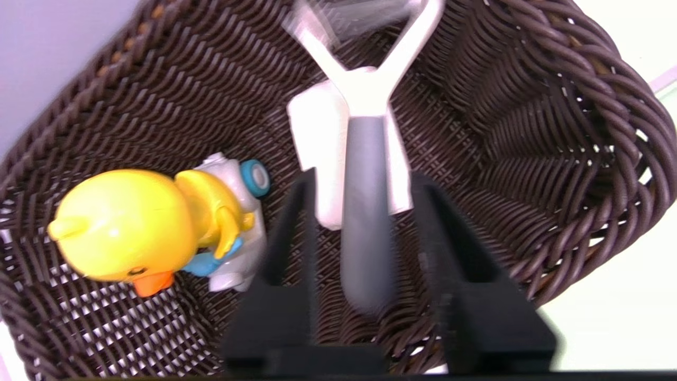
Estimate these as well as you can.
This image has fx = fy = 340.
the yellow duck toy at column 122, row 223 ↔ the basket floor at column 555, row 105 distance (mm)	177
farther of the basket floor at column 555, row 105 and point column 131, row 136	point column 131, row 136
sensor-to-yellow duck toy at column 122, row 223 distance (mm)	138
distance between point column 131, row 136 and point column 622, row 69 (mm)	237
